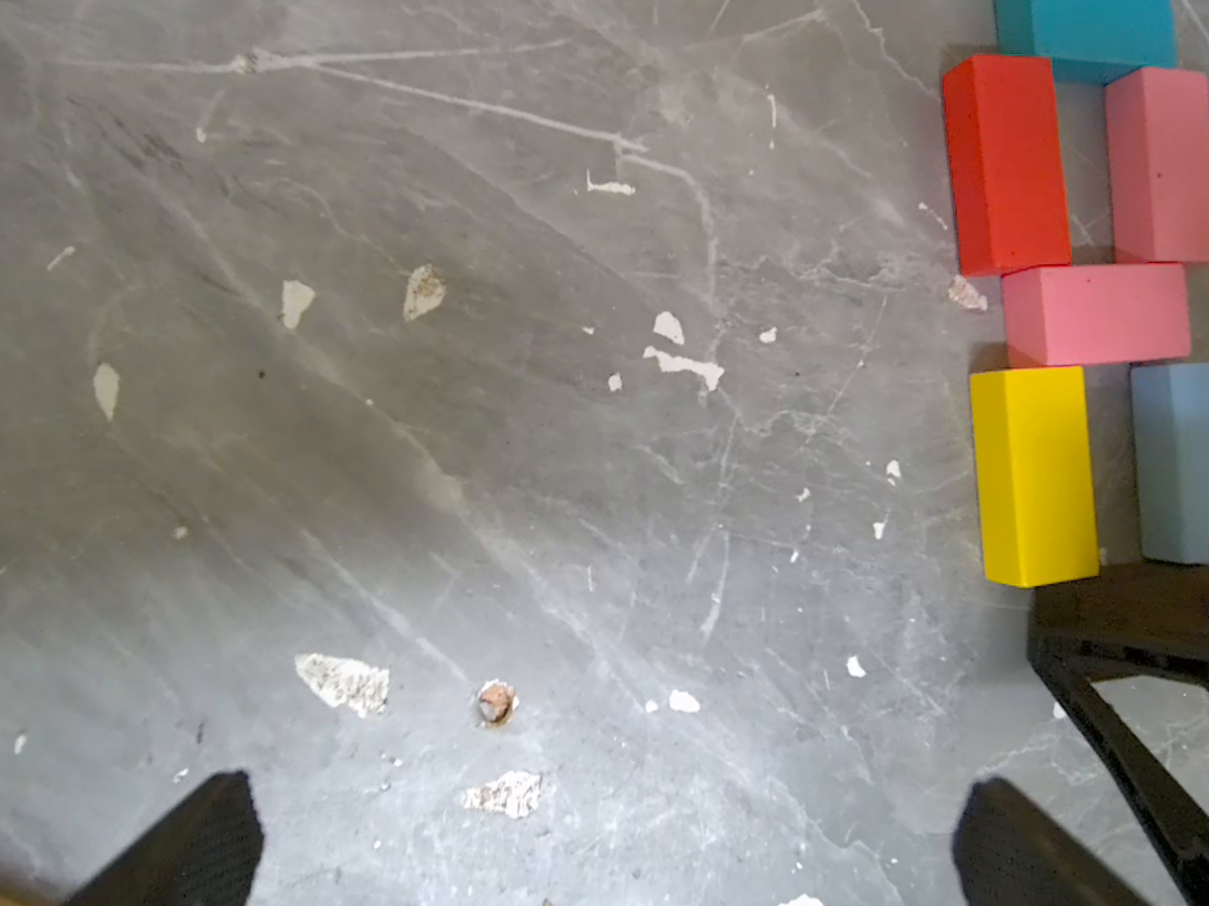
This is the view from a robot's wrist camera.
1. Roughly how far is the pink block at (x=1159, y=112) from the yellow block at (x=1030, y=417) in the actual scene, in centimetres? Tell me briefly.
From the pink block at (x=1159, y=112) to the yellow block at (x=1030, y=417) it is 11 cm.
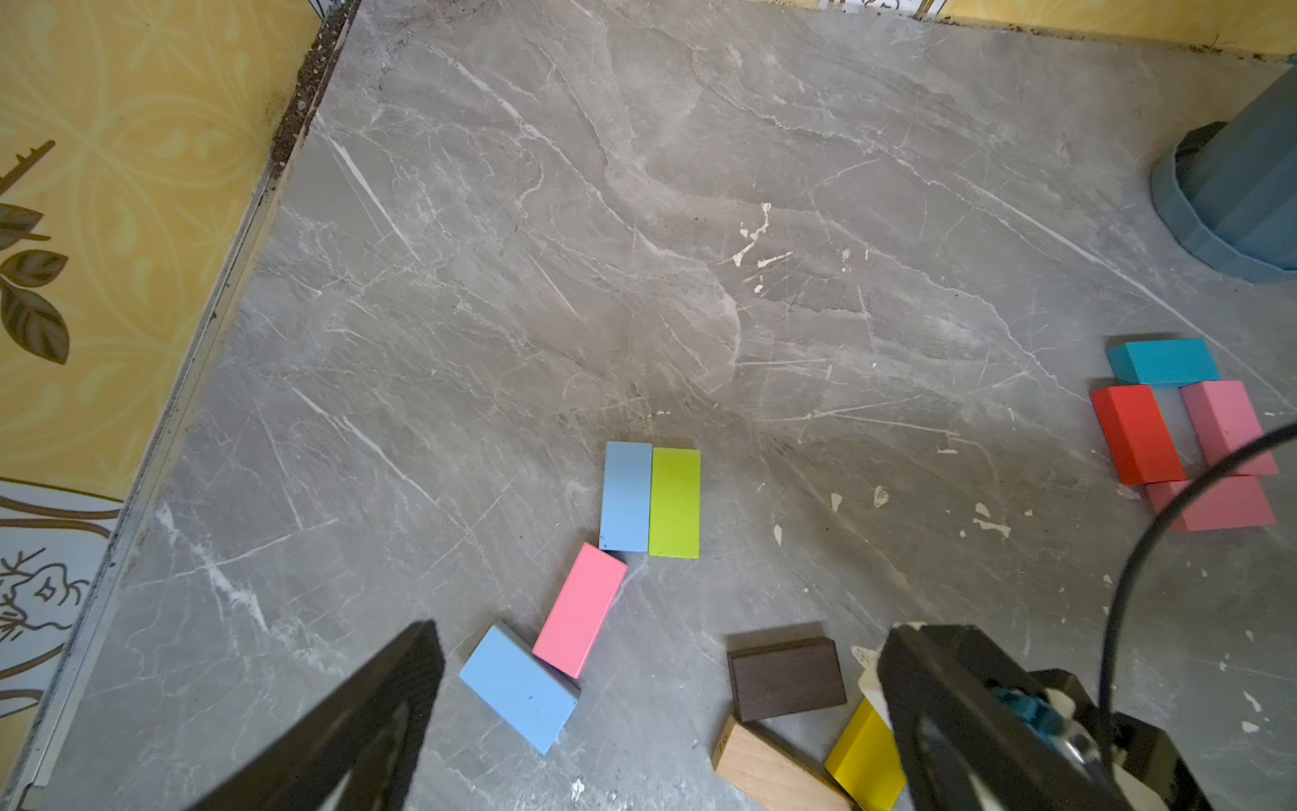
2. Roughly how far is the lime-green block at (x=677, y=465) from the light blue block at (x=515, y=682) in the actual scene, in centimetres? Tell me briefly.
From the lime-green block at (x=677, y=465) to the light blue block at (x=515, y=682) it is 14 cm.
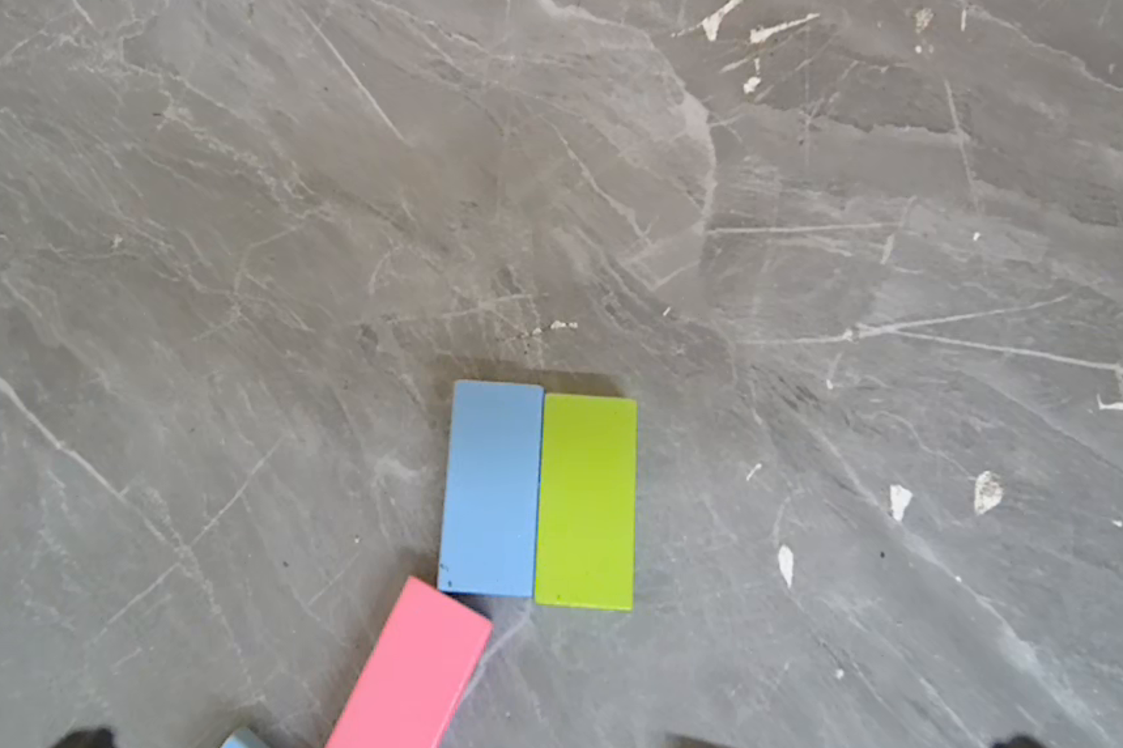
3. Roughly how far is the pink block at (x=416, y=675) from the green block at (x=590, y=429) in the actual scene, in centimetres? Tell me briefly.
From the pink block at (x=416, y=675) to the green block at (x=590, y=429) it is 8 cm.
